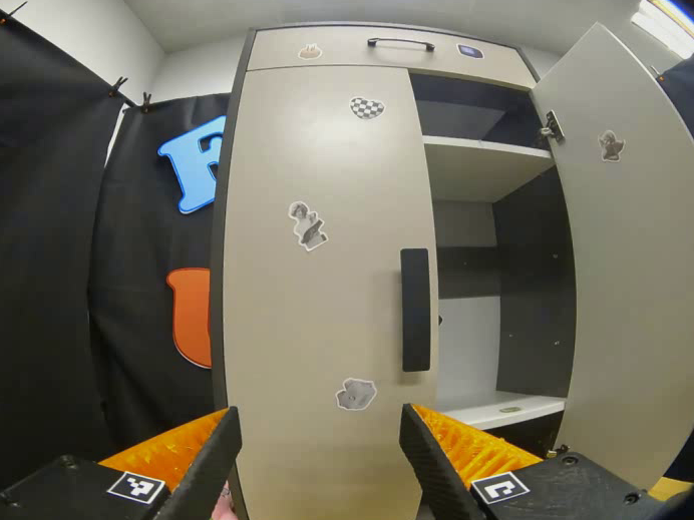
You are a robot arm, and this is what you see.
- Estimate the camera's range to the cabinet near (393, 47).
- 40.8 cm
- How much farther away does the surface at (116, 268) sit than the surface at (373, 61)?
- 28.6 cm
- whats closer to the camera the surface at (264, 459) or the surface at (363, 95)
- the surface at (264, 459)
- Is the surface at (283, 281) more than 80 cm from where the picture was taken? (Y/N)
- N
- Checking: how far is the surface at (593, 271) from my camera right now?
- 33.9 cm
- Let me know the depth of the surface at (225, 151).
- 35.3 cm
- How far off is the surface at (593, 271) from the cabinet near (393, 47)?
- 48.0 cm
